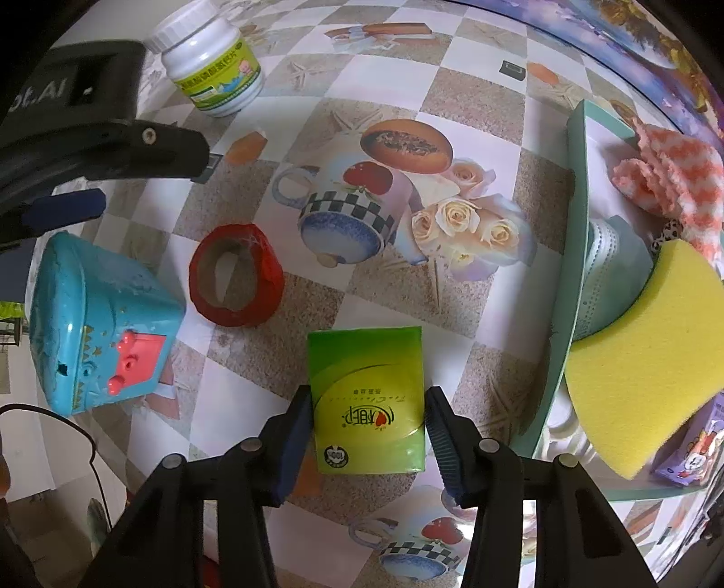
Between the spot at column 270, row 116 and the spot at column 456, row 529, the greater distance from the camera belongs to the spot at column 270, row 116.
The z-distance from the camera to the spot at column 557, row 206 is 0.122 metres.
Relative to the camera, the spot at column 375, row 447 sits at a depth of 0.103 metres.
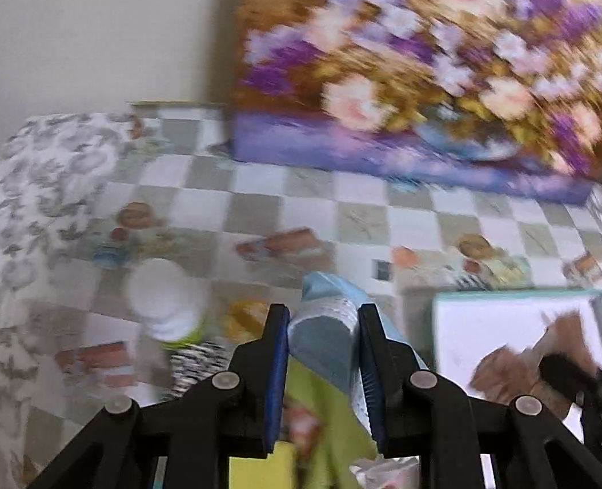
Between the spot at column 120, row 447 and the spot at column 265, row 136, the greater distance from the camera belongs to the spot at column 265, row 136.
The z-distance from the camera to the spot at column 95, row 152 is 0.462 metres.
Relative to the camera, the spot at column 472, row 218 sits at a depth of 0.435 metres.
